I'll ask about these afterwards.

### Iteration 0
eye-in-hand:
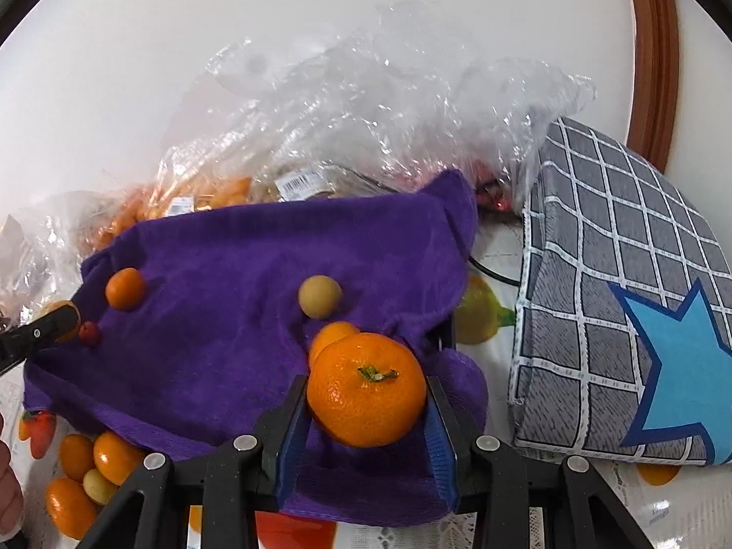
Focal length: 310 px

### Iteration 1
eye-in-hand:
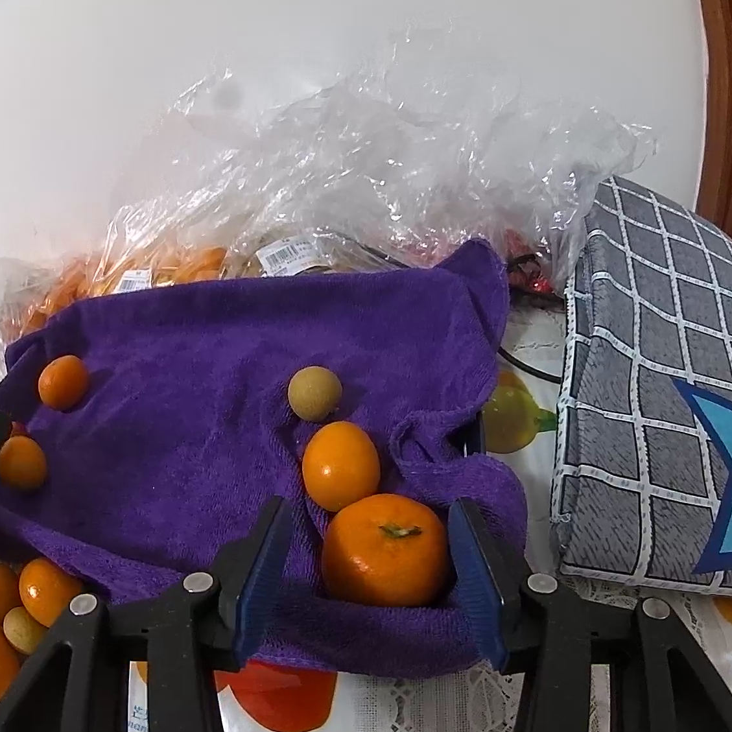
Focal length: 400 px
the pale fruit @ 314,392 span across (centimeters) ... 2.6
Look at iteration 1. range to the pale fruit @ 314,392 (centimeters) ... 18.9
